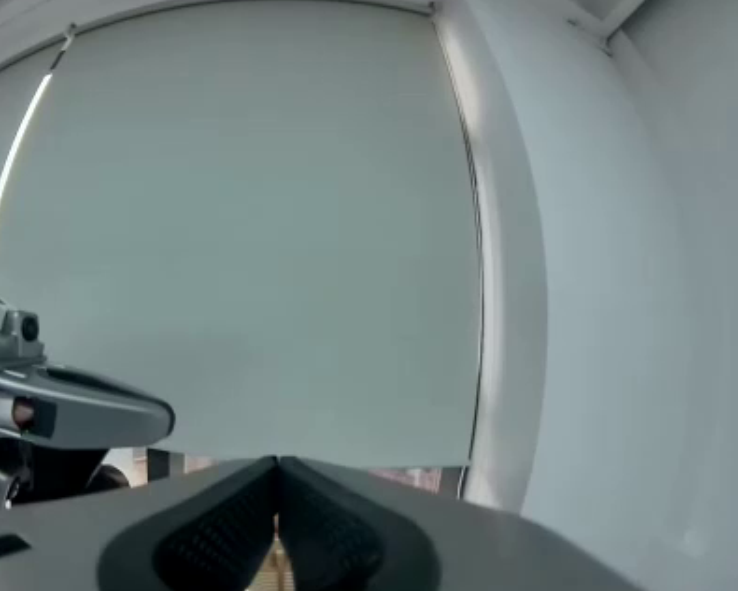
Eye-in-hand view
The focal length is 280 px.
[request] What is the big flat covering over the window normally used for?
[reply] It is normally used to block out sunlight and give privacy.
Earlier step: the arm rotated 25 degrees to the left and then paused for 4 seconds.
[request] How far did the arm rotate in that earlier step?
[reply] 25 degrees
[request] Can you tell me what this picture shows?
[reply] A wide-angle view past a gripper's dark fingers shows a large grey-green blind lowered over a window, a pale wall on the right, and part of a grey mechanical device on the left.
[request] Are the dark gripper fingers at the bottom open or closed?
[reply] Their tips are together, so the gripper looks closed.
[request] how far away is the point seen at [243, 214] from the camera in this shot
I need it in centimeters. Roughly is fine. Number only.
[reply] 53
